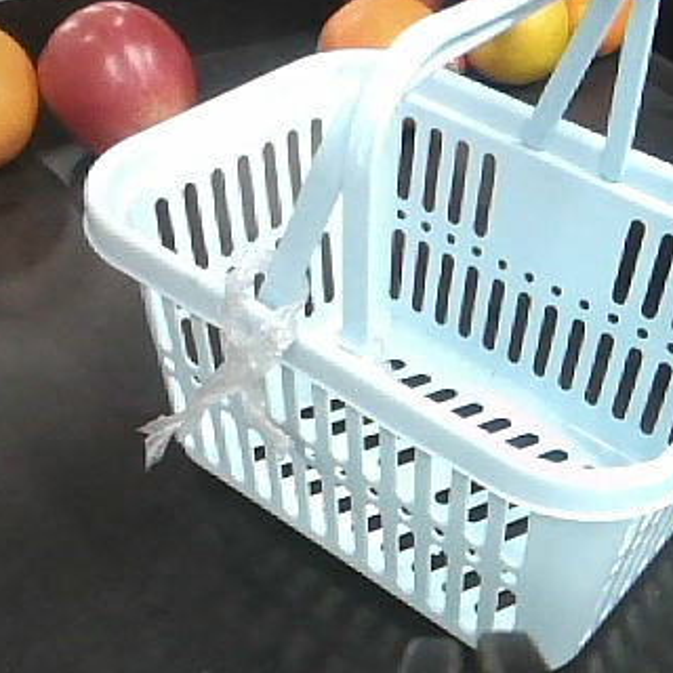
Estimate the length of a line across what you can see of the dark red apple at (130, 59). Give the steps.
Physical span ~ 9.0 cm
Endpoints: (47, 102), (177, 36)
Span in the image = sqrt((177 - 47)**2 + (102 - 36)**2) = 146 px
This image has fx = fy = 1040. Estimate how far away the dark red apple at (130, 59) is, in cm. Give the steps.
Depth = focal length * physical span / span in the image = 1040 * 9.0 / 146 = 64.1 cm
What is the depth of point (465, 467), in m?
0.332
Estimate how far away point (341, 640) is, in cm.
44.8
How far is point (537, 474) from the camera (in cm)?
32.1
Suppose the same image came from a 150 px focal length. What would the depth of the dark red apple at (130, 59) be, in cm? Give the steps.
Depth = focal length * physical span / span in the image = 150 * 9.0 / 146 = 9.2 cm
